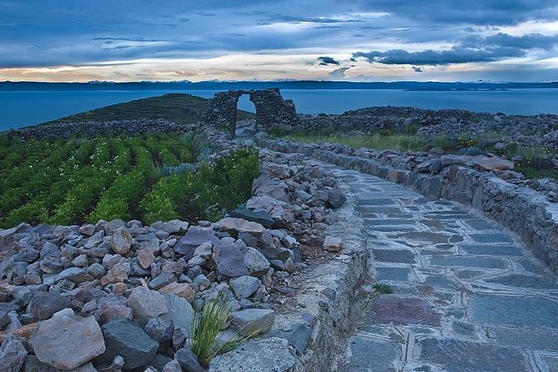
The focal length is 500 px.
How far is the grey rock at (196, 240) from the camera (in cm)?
403.9
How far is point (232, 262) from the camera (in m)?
3.74
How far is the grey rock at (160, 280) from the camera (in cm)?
334.3
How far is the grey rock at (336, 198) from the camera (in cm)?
697.7
